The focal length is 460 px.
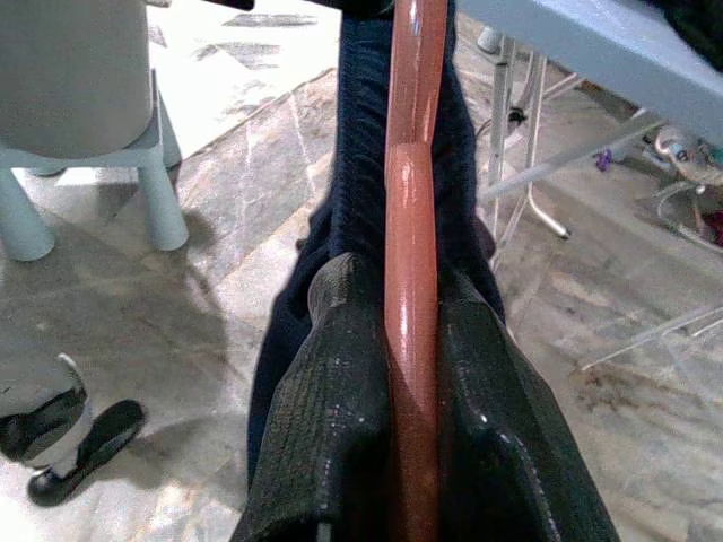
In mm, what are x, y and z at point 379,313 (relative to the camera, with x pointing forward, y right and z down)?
(73, 3, 8)

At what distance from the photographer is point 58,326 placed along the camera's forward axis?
2.728 ft

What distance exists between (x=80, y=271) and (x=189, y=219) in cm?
23.0

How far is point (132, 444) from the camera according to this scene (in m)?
0.76

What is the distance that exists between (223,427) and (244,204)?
0.49m

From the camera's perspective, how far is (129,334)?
85.1cm

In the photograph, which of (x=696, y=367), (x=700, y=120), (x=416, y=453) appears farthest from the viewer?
(x=696, y=367)

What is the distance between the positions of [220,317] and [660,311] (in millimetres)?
1096

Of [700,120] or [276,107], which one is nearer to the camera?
[700,120]

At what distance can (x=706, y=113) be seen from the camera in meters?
0.42

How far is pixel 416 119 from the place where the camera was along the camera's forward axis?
8.7 cm

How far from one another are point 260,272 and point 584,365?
29.60 inches

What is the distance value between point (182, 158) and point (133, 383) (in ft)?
1.73

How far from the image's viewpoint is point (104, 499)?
70.6cm

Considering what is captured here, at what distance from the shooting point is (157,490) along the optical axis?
73.0 centimetres

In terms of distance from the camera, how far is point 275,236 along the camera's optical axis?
3.365ft

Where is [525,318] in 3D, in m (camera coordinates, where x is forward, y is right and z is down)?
(1.080, 0.389, 0.126)

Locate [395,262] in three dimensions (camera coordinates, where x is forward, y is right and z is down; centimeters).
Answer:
(7.4, 0.6, 0.0)

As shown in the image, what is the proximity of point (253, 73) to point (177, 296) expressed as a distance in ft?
2.28

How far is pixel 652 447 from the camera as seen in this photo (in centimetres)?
98.2

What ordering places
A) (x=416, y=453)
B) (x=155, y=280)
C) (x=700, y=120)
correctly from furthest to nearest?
(x=155, y=280)
(x=700, y=120)
(x=416, y=453)

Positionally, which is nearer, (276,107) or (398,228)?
(398,228)

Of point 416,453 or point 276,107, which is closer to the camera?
point 416,453
